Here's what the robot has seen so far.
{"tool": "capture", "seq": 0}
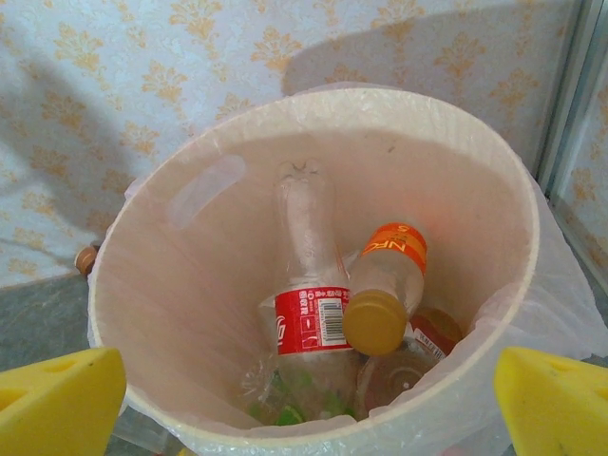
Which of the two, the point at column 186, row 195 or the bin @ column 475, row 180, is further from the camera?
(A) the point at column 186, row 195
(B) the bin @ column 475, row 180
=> A
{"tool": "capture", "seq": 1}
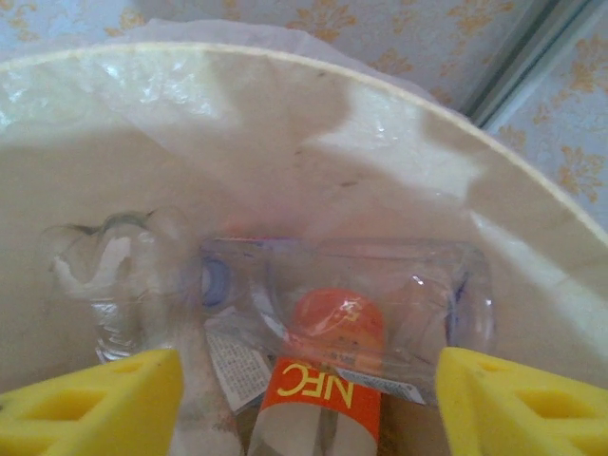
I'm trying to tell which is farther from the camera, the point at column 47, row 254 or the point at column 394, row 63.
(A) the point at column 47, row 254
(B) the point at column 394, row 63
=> B
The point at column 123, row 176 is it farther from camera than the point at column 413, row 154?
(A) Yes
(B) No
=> A
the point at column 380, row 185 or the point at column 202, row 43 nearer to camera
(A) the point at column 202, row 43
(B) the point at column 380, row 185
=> A
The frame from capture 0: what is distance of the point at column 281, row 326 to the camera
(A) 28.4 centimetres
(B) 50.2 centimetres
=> A
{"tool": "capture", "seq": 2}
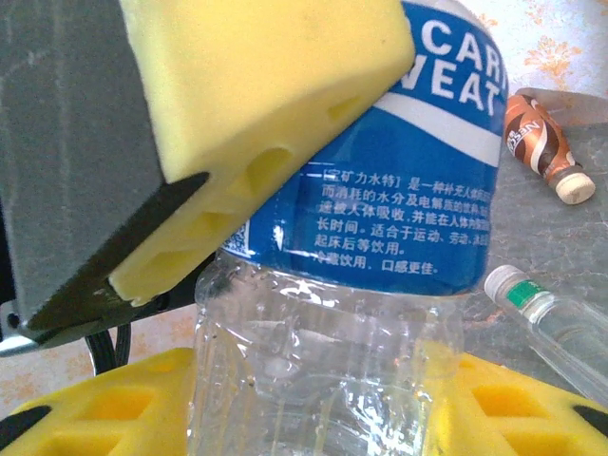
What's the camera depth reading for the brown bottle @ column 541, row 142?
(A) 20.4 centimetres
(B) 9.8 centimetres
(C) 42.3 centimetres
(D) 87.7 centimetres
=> C
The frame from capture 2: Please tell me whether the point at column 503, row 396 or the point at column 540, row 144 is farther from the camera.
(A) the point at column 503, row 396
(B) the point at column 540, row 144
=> B
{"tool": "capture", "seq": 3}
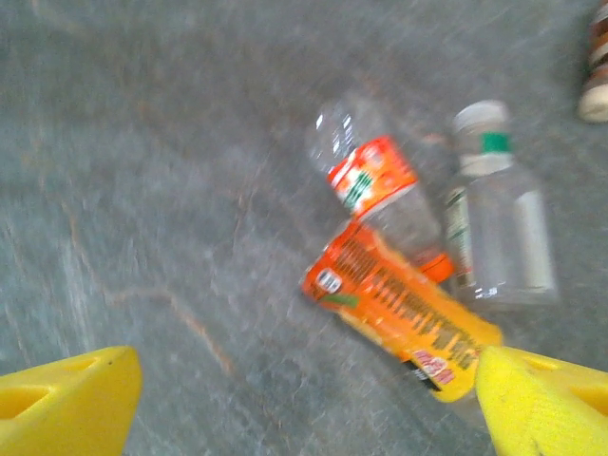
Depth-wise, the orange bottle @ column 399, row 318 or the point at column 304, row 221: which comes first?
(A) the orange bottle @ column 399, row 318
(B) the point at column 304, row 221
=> A
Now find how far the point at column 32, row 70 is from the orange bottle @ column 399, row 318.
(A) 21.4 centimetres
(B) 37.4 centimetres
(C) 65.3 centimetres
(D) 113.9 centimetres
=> B
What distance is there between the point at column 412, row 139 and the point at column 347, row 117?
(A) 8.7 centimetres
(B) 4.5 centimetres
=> A
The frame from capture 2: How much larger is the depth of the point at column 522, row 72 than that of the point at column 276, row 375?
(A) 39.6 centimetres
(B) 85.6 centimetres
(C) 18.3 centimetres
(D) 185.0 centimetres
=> A
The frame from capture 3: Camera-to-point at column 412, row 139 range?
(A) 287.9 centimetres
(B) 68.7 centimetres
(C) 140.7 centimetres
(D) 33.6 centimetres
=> D
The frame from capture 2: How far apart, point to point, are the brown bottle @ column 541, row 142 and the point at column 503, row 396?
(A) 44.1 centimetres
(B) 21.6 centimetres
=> A
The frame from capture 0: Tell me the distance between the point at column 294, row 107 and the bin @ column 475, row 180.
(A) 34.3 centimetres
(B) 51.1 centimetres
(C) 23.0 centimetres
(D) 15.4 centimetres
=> D
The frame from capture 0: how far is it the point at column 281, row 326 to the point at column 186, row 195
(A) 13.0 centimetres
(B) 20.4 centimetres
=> A
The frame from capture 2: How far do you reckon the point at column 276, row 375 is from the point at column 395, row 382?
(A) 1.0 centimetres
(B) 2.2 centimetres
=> B
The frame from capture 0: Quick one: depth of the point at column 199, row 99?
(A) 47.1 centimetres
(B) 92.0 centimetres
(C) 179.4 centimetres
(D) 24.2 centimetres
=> A
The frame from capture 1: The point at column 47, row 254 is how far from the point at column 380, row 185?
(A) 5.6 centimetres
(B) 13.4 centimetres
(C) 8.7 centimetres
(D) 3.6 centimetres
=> B
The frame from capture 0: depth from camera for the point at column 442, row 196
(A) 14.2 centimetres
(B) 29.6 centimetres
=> B
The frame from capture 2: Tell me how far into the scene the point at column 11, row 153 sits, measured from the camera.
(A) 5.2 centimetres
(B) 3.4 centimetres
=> A
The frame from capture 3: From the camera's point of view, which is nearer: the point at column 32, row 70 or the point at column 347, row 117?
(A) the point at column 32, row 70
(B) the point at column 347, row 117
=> B
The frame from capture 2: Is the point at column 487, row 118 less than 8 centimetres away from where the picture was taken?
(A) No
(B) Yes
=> B
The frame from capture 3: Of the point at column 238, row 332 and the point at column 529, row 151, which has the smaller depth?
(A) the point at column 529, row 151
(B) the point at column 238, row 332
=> B
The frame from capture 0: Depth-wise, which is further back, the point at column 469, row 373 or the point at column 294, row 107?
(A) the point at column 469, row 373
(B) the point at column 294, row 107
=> B
